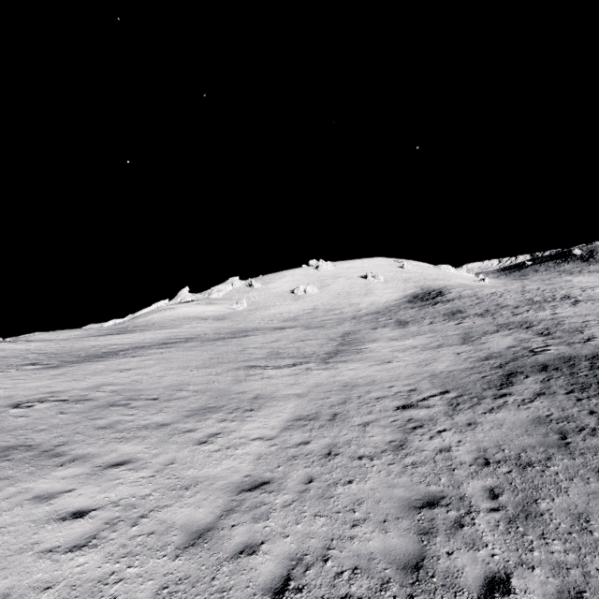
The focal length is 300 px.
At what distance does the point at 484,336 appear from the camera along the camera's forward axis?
23141 mm

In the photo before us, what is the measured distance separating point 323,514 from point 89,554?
456 centimetres

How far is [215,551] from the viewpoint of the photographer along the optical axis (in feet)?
18.6

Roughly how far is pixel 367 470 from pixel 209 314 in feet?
202

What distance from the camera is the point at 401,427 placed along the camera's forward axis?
33.2 ft

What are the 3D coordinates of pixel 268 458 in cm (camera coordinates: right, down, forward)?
(-93, 470, 888)

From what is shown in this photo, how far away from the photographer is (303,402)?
520 inches

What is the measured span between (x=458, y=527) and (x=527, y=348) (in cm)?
1637

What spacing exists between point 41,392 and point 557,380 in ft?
78.1

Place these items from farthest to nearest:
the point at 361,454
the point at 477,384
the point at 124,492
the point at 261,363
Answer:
the point at 261,363, the point at 477,384, the point at 361,454, the point at 124,492

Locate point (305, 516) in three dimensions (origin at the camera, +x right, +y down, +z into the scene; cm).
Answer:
(13, 462, 638)

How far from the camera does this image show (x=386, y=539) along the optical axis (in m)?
5.60

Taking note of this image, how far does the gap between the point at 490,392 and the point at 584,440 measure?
13.8 ft

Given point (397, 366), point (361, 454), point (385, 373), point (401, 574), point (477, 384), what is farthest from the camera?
point (397, 366)

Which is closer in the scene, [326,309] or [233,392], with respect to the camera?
[233,392]

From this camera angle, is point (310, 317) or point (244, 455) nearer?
point (244, 455)

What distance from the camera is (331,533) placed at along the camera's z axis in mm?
5848

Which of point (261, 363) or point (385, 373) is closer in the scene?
point (385, 373)

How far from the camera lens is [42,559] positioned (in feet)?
18.4

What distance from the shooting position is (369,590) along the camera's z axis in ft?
15.3

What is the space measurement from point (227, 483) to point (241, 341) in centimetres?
2304

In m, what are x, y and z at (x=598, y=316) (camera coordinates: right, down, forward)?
(23.84, 1.38, 23.88)

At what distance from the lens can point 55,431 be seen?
35.1 ft
